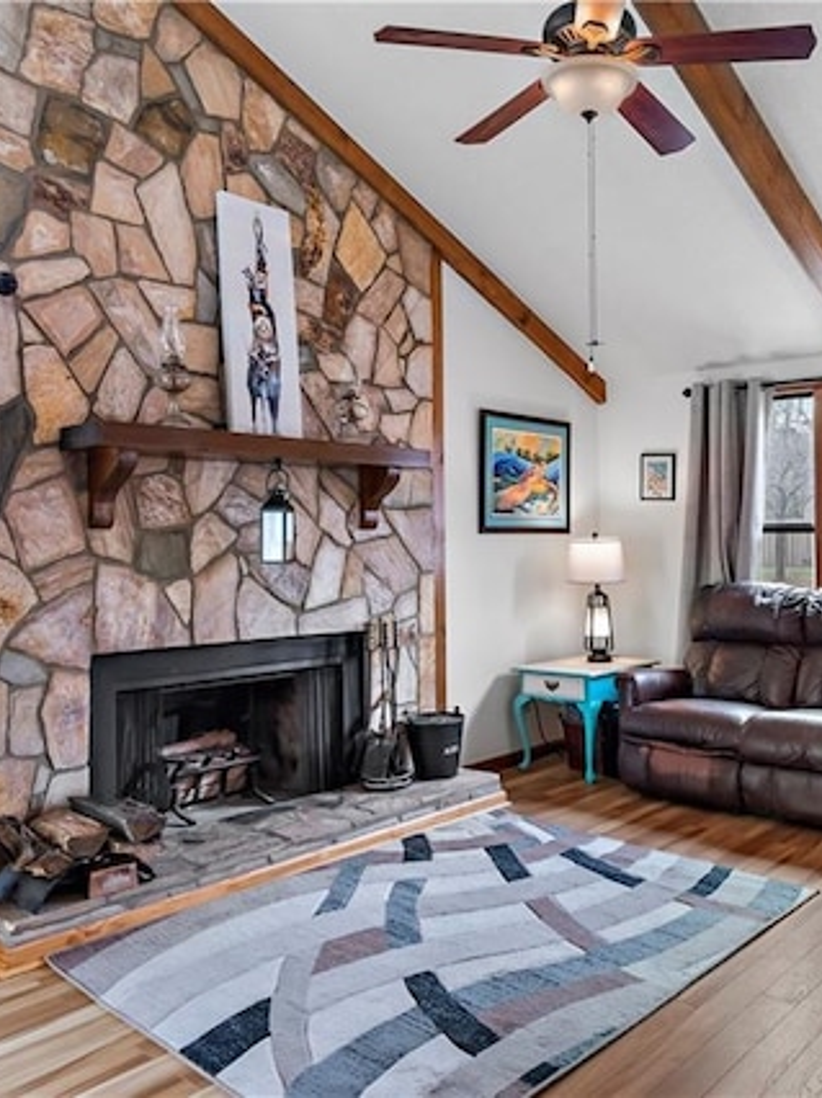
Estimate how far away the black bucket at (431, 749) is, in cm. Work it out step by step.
Opposite edges: (433, 710), (433, 780)
Real span: about 33.2 cm
Apparent span = 780 - 710 = 70 px
Focal length: about 940 px
Depth = focal length * real span / apparent span = 940 * 33.2 / 70 = 445.8 cm
